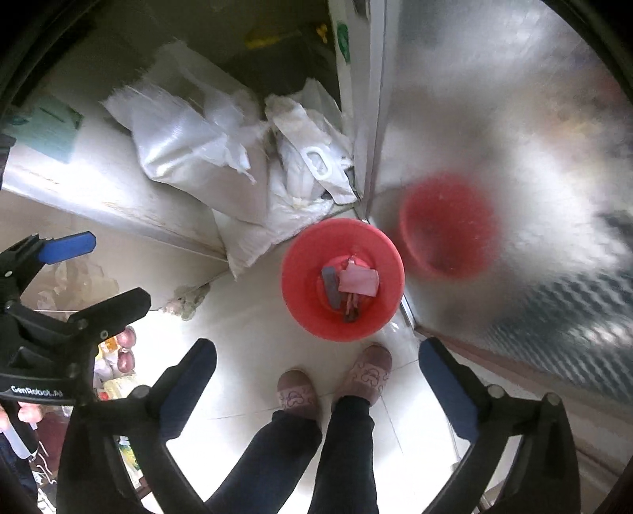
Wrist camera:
Measured in 3D, the distance from point 169,197 to point 208,122 is 0.159 metres.
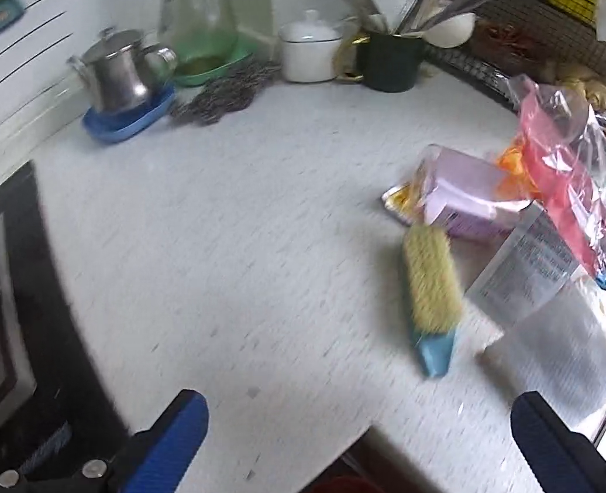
Measured in 3D, the distance from point 281,456 to point 289,288 is 0.121 metres.
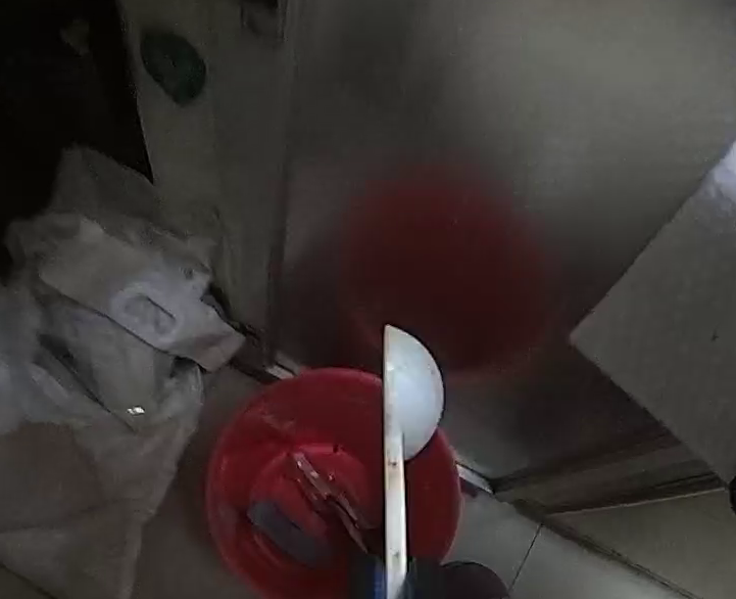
Measured in 3D, the distance from point 208,363 to point 507,185 is 0.428 metres.
